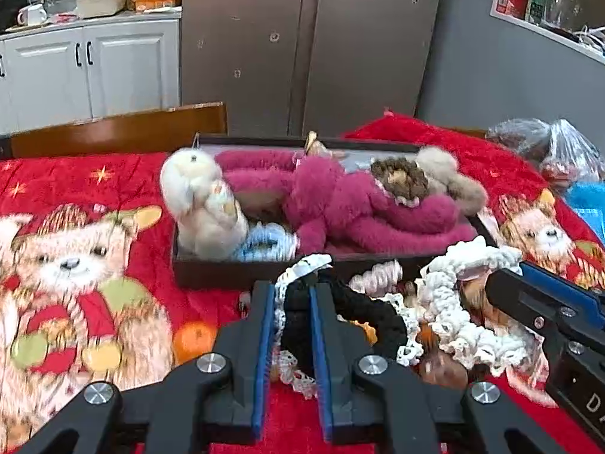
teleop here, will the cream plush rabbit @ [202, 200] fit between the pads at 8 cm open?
yes
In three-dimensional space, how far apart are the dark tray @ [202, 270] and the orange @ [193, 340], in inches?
~2.7 in
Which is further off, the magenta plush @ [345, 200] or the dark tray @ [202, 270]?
The magenta plush is further.
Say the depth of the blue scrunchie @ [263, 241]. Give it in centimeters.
It's 34.0 cm away.
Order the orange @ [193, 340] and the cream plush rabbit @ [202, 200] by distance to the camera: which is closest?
The orange sits closer.
